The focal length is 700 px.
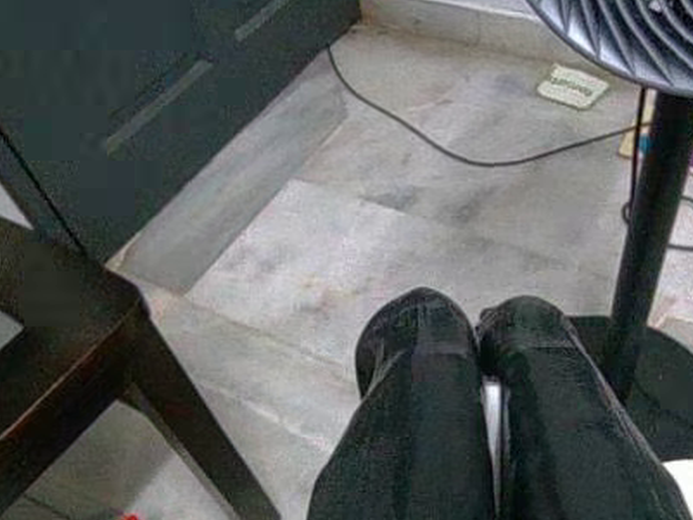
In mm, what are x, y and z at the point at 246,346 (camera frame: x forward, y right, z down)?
(998, -140, 123)

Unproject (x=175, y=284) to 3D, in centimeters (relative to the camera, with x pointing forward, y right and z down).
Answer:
(109.5, -25.9, 3.9)

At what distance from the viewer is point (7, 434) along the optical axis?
1.515 ft

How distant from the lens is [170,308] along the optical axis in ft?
3.50

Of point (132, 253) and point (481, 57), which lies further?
point (481, 57)

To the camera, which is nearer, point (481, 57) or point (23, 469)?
point (23, 469)

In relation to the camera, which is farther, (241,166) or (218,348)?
(241,166)

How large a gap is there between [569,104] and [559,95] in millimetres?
30

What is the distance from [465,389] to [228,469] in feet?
2.22

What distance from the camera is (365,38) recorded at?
4.754ft

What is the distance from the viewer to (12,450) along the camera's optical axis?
47.3 centimetres

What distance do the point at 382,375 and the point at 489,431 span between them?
0.045ft

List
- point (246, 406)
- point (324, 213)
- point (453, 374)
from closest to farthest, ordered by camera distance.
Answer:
point (453, 374), point (246, 406), point (324, 213)

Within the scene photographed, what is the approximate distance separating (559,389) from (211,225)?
1.12 meters

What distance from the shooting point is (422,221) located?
1.10 m

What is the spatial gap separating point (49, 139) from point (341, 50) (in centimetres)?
63.5

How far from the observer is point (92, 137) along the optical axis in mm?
1066

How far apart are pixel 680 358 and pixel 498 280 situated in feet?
0.89

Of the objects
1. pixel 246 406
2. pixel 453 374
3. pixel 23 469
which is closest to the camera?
pixel 453 374

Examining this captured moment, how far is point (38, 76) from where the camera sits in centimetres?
97.2

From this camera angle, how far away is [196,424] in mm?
640

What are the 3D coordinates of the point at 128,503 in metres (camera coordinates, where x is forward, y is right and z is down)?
(0.871, -0.266, 0.301)

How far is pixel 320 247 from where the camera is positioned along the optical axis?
3.588 feet
